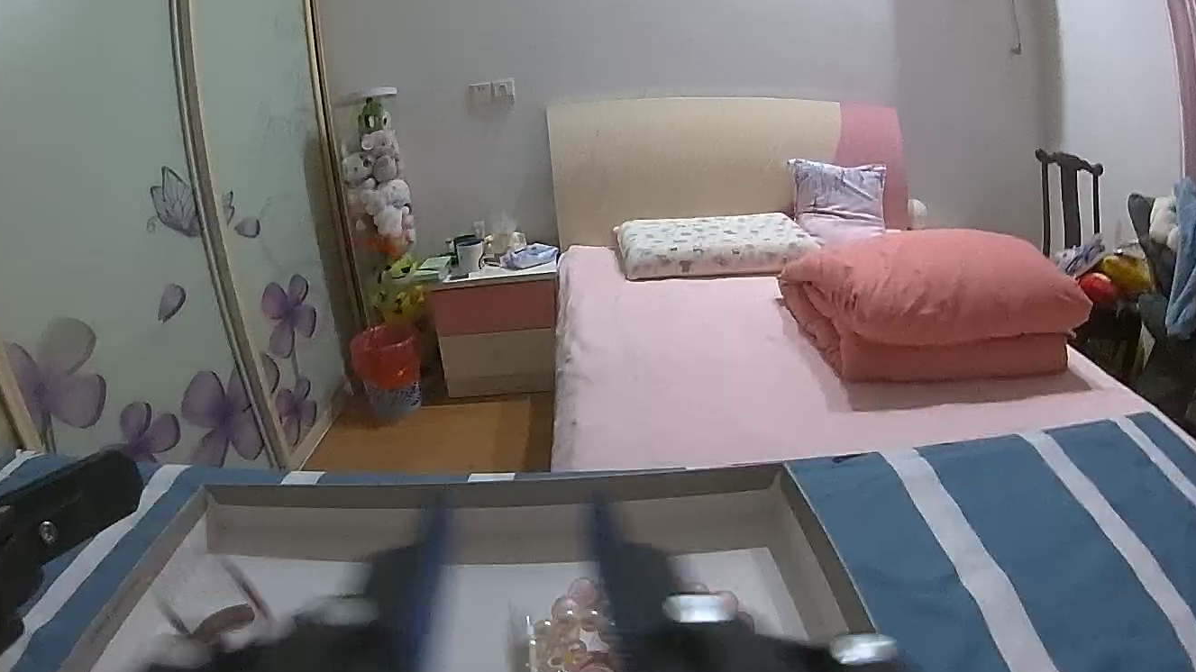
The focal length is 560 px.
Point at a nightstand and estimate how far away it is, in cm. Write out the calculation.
Position in the image: (494, 318)
Edges: (492, 268), (500, 393)
Size in pixels = √((500 - 492)² + (393 - 268)²) = 125 px
Actual size ≈ 43.5 cm
Distance = focal length × actual size / size in pixels = 560 × 43.5 / 125 = 194.9 cm
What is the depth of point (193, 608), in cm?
22.2
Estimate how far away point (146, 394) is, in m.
1.03
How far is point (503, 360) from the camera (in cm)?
188.3
